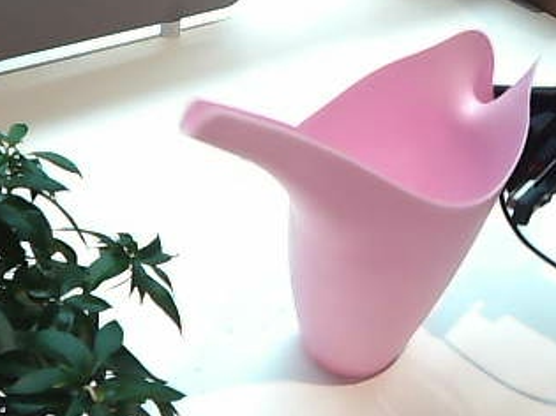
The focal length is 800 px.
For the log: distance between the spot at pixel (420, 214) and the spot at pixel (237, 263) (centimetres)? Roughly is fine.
26 cm
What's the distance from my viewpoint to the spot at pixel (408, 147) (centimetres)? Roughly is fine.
56 cm
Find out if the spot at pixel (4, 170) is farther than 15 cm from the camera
yes
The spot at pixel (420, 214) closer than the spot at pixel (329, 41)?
yes
